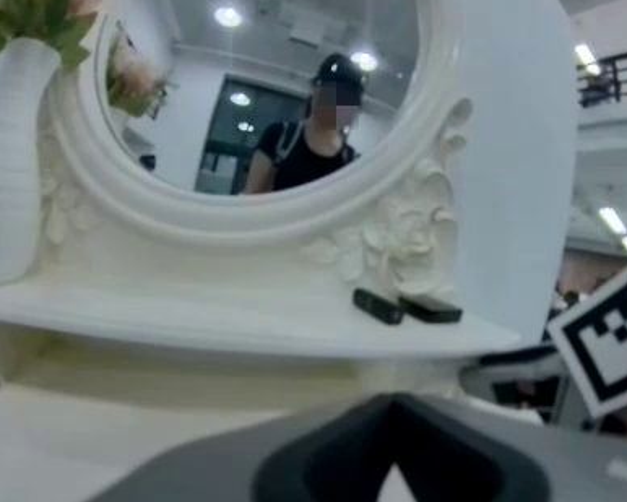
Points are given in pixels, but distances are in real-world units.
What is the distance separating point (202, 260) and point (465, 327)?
0.306 meters

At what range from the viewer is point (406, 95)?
0.993ft

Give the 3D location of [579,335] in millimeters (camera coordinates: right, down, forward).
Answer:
(145, 47, 79)

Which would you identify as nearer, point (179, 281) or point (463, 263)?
point (179, 281)

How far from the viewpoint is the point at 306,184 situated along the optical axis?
0.271 meters

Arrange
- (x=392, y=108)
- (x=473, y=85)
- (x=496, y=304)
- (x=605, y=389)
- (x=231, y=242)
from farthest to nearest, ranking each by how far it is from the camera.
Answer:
(x=496, y=304) > (x=473, y=85) > (x=392, y=108) > (x=231, y=242) > (x=605, y=389)

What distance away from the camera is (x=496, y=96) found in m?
0.373

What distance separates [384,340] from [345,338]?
3.5 cm

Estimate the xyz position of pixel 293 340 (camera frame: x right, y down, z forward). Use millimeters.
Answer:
(-17, 64, 176)

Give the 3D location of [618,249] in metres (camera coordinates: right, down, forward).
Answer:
(4.779, -0.171, 1.999)

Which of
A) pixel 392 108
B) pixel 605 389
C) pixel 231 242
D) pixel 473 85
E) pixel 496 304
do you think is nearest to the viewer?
pixel 605 389

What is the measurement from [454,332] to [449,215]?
17.0 cm

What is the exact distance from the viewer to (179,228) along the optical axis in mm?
249

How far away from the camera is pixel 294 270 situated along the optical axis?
0.289m

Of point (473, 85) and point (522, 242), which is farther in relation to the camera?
point (522, 242)

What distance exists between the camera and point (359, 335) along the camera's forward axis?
0.196m

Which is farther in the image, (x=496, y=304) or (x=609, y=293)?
(x=496, y=304)

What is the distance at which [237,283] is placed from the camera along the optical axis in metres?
0.277

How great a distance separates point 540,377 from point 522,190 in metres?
0.504

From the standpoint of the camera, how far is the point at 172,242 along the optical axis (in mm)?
254

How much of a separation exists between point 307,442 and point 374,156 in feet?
0.920

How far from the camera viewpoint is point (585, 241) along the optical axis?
8.191ft

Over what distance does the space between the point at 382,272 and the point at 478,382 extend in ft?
0.577
